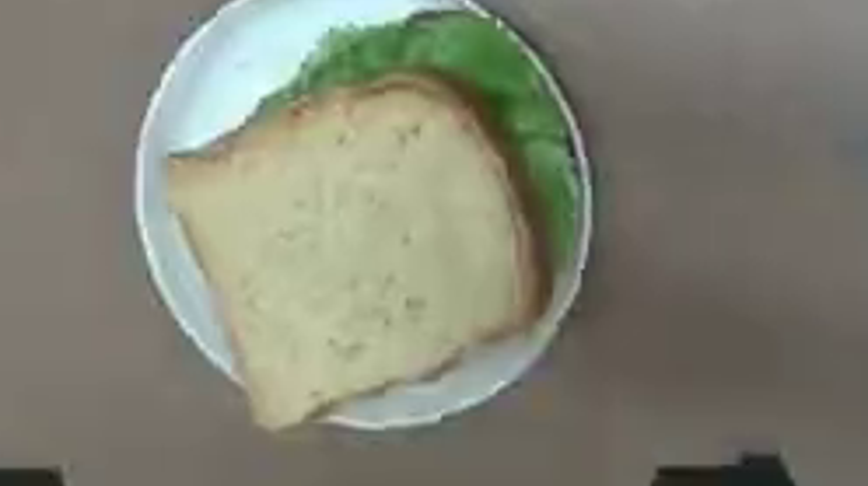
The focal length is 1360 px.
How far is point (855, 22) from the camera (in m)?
0.51
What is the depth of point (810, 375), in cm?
52.8
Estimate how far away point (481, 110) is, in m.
0.47
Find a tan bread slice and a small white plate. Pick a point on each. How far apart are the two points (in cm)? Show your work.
Tan bread slice: pixel (358, 229), depth: about 48.2 cm
Small white plate: pixel (250, 47), depth: about 54.9 cm
Offset in the image plane: about 8.1 cm
Depth offset = 54.9 - 48.2 = 6.7 cm
Total distance = sqrt(offset in the image plane^2 + depth offset^2) = sqrt(8.1^2 + 6.7^2) = 10.5 cm
